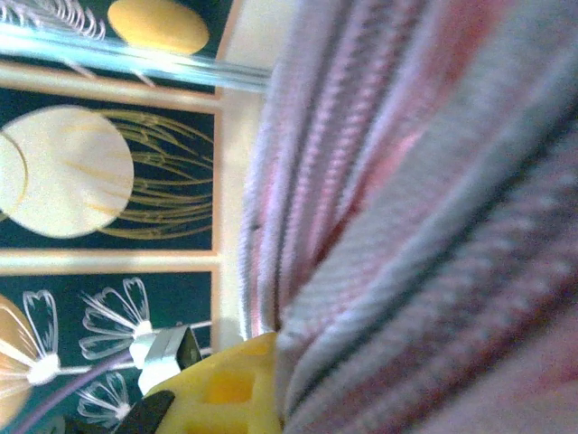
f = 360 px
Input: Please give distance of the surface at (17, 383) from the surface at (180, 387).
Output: 29.5 in
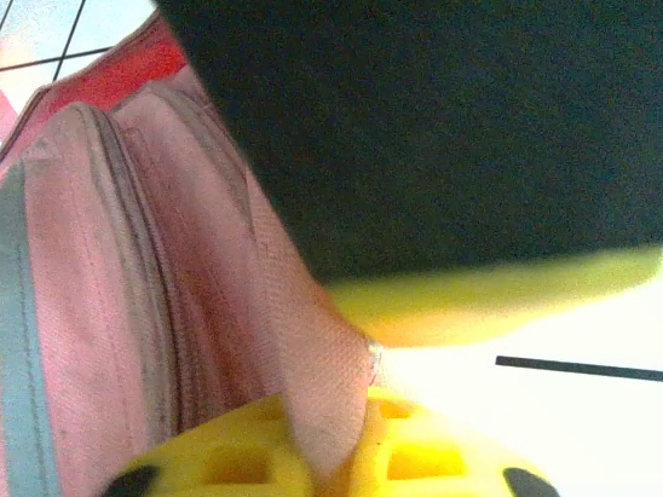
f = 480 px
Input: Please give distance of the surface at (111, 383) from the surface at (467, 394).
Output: 5.1 in
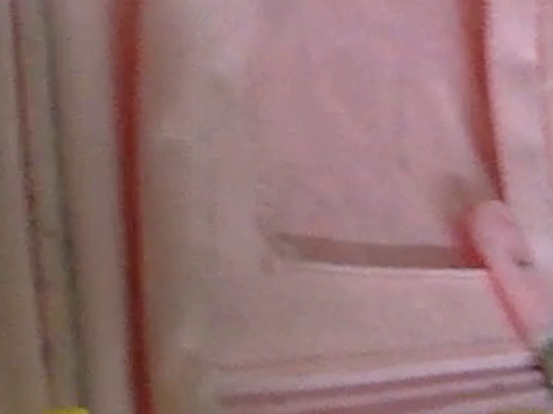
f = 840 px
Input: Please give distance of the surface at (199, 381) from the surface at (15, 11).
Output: 2.3 in
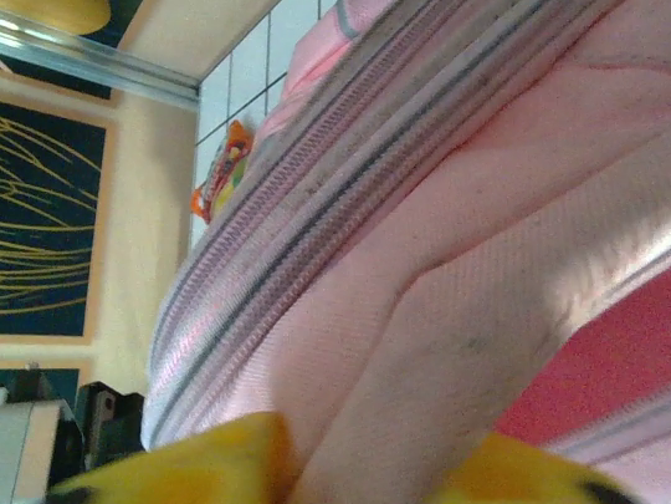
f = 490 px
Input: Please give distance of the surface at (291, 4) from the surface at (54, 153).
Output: 15.7 in
